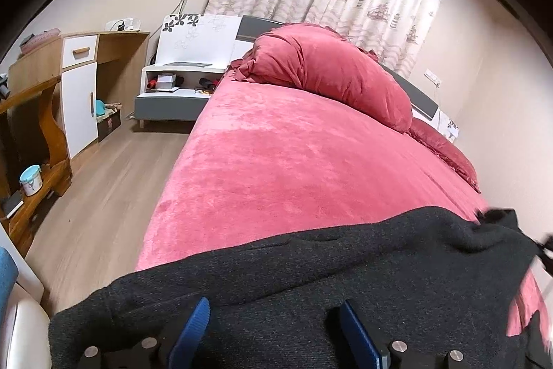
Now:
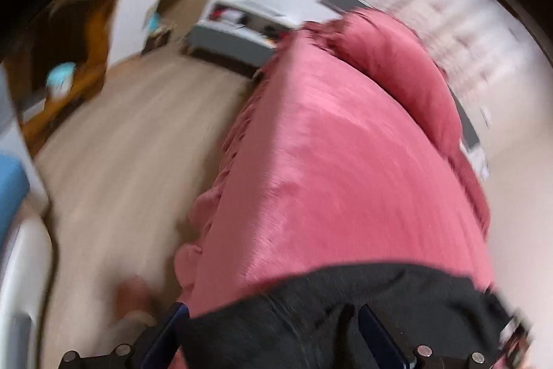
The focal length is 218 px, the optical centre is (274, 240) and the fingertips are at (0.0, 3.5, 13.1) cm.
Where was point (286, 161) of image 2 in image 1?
[170, 185]
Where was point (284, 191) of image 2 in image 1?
[159, 211]
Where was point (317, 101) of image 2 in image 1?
[210, 125]
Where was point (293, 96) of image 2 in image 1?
[194, 130]
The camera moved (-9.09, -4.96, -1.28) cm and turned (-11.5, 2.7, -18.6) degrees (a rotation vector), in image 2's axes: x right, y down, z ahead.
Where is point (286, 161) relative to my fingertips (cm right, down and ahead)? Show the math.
In image 1: (170, 185)
Lens distortion: too large to triangulate
Depth ≈ 17.6 cm
Right of the camera ≈ 1.1 cm
Down from the camera ≈ -6.7 cm
Offset = (right, down, depth) − fingertips = (1.1, -6.7, 17.6) − (0.0, 3.5, 13.1) = (1.1, -10.2, 4.5) cm
Between the fingers? no
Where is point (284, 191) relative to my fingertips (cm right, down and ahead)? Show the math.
In image 1: (159, 211)
Lens distortion: too large to triangulate
Depth ≈ 16.0 cm
Right of the camera = (x − centre x) × depth ÷ focal length = (284 − 274) × 16.0 ÷ 218 = 0.7 cm
Down from the camera = (y − centre y) × depth ÷ focal length = (191 − 240) × 16.0 ÷ 218 = -3.6 cm
Offset = (right, down, depth) − fingertips = (0.7, -3.6, 16.0) − (0.0, 3.5, 13.1) = (0.7, -7.1, 2.9) cm
Between the fingers? no
